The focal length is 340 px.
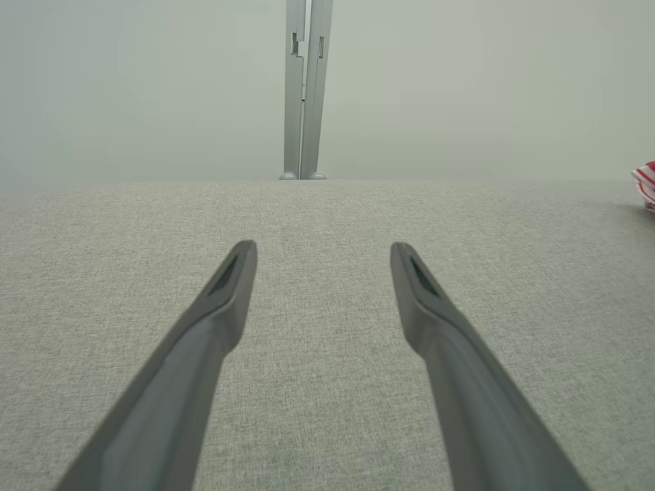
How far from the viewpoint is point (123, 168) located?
2.066 ft

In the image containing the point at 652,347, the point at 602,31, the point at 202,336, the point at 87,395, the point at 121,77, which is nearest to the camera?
the point at 202,336

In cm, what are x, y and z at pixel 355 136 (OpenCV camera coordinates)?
(5.9, -22.8, 69.2)

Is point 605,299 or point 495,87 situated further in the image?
point 495,87

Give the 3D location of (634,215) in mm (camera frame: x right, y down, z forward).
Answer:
(380, -38, 413)

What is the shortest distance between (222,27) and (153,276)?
1.614ft

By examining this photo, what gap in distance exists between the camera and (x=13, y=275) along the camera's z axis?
0.736 ft

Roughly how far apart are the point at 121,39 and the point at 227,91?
18.4cm

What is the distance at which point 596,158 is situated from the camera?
33.33 inches

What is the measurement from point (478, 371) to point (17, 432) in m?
0.206

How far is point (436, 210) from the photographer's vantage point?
14.11 inches

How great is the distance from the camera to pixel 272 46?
0.565m

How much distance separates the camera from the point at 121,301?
215mm

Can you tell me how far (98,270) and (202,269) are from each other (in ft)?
0.248

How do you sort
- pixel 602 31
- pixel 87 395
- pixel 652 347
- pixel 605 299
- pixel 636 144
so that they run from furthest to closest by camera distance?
pixel 636 144, pixel 602 31, pixel 605 299, pixel 652 347, pixel 87 395

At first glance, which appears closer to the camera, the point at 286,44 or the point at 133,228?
the point at 133,228

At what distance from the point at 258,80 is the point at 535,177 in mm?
704

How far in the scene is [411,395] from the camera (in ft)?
0.609

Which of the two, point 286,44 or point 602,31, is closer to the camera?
point 286,44

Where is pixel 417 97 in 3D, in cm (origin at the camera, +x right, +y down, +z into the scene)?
(18.1, -29.9, 66.8)

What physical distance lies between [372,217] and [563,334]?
179 mm

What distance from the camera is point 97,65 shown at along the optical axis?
52.3 centimetres

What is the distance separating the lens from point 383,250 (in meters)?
0.287
